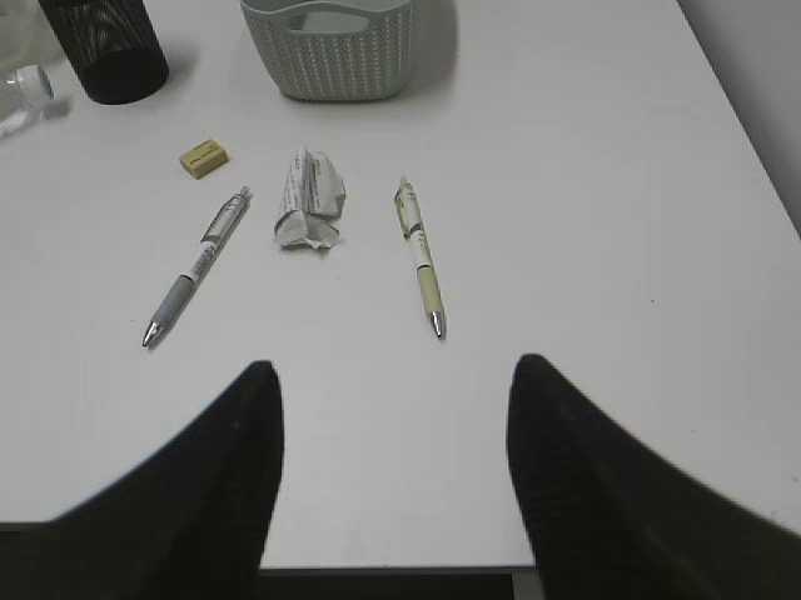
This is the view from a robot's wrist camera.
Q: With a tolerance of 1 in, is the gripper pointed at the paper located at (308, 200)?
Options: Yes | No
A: No
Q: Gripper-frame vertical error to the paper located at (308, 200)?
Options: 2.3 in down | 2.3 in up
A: 2.3 in down
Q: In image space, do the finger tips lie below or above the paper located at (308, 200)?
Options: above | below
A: below
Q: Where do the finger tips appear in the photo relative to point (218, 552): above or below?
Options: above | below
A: above
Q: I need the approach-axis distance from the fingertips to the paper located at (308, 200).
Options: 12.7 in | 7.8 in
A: 12.7 in
